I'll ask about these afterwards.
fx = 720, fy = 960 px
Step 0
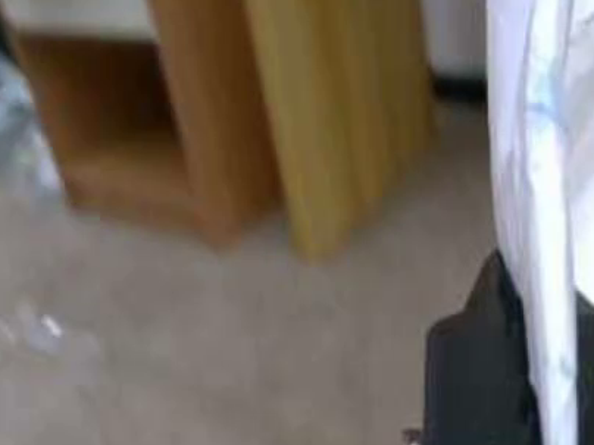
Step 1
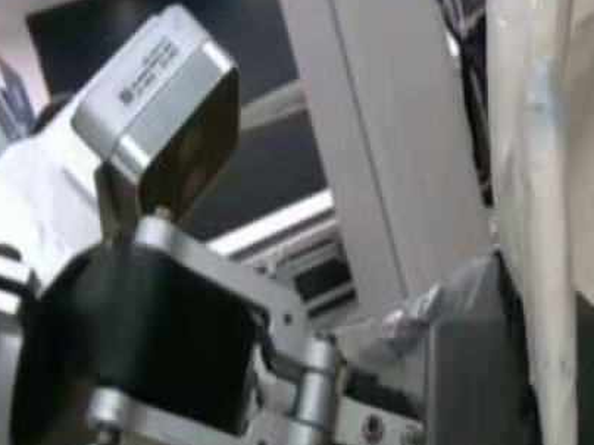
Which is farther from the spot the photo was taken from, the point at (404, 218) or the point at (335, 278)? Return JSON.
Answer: {"answer": "point at (335, 278)"}
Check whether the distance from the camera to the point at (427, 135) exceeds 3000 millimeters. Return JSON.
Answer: {"answer": false}
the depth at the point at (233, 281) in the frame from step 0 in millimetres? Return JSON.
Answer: {"answer_mm": 1195}
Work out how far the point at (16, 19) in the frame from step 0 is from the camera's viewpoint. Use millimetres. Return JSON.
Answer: {"answer_mm": 1378}
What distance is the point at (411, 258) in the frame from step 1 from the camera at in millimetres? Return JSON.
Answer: {"answer_mm": 2001}
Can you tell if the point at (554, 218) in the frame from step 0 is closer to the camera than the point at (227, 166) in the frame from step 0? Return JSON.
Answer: {"answer": true}
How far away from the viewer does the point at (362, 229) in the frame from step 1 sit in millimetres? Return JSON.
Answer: {"answer_mm": 2153}
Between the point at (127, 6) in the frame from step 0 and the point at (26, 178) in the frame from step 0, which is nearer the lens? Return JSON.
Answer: {"answer": "point at (127, 6) in the frame from step 0"}
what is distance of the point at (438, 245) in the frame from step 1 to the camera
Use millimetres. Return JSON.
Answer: {"answer_mm": 2024}
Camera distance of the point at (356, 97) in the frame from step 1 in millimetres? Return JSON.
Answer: {"answer_mm": 1949}
